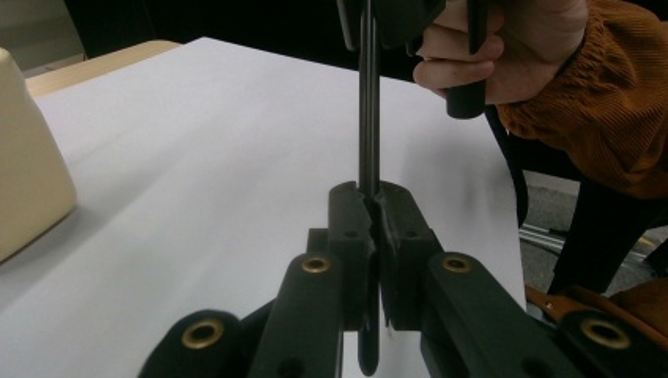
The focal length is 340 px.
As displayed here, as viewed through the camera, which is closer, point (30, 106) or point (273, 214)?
point (30, 106)

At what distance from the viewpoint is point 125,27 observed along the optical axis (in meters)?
1.185

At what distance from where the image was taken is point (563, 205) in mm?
1480

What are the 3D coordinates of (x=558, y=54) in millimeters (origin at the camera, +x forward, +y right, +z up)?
(209, 139, 83)

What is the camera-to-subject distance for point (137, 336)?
18.1 centimetres

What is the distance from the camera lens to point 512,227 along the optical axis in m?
0.283

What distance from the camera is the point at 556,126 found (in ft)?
0.872

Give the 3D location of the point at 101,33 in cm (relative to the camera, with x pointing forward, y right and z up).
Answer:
(115.5, -79.1, 53.0)

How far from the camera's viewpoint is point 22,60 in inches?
50.21

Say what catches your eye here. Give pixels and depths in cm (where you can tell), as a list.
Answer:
- cup [24,181]: 19.8 cm
- stick [367,101]

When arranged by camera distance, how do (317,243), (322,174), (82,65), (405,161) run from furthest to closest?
1. (82,65)
2. (405,161)
3. (322,174)
4. (317,243)

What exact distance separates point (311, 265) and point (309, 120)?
0.331 metres

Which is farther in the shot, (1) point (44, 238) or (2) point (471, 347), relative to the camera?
(1) point (44, 238)

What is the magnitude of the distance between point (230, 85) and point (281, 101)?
0.243 ft

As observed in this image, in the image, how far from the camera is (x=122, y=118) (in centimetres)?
34.7

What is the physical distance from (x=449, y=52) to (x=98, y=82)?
0.411 meters

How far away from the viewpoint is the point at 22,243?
20.9 cm

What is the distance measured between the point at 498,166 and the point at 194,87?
36.6cm
